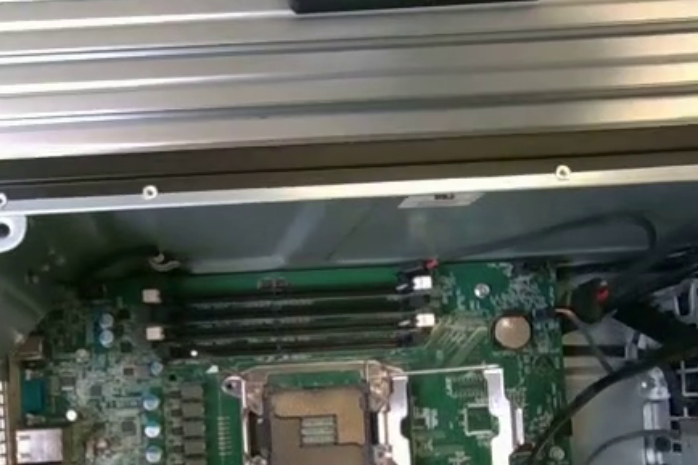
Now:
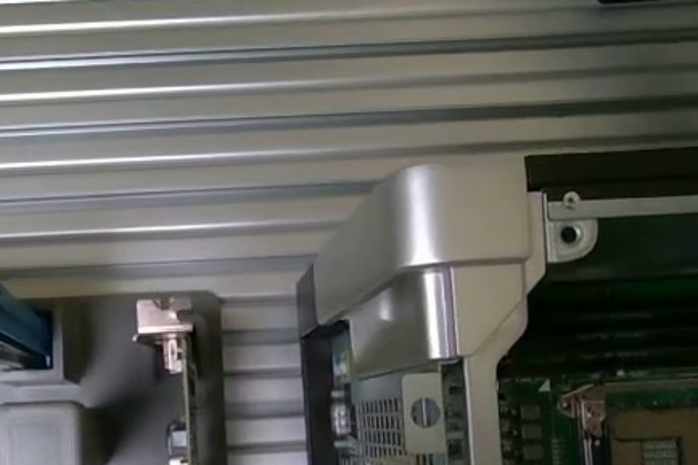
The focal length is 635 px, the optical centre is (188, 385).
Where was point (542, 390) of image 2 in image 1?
[211, 371]
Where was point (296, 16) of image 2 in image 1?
[11, 25]
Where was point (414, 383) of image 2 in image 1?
out of view
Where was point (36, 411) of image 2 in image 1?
out of view
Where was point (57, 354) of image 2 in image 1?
out of view
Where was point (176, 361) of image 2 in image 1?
out of view
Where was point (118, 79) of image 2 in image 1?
out of view
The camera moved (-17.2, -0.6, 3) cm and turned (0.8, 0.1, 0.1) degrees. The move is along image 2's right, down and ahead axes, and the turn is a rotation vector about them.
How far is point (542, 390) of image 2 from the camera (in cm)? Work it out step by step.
Match in image 1: (211, 371)
Lens distortion: small
With the camera's turn undone = (211, 371) rotated by (-0.8, -0.1, -0.1) degrees = (210, 380)
Shift in x = 210 − 542 = -332 px
Pixels from centre = 210 − 188 = 22 px
Depth = (focal length × move right − pixels from centre × move ahead) / shift = (635 × (-17.2) − 22 × 3) / (-332) = (-10922 − 66) / (-332) = -10988 / (-332) = 33.1 cm
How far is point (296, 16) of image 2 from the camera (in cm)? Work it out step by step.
Match in image 1: (11, 25)
Lens distortion: small
With the camera's turn undone = (11, 25) rotated by (-0.8, -0.1, -0.1) degrees = (11, 37)
Shift in x = 11 − 296 = -285 px
Pixels from centre = 11 − 188 = -177 px
Depth = (focal length × move right − pixels from centre × move ahead) / shift = (635 × (-17.2) − (-177) × 3) / (-285) = (-10922 − (-531)) / (-285) = -10391 / (-285) = 36.5 cm
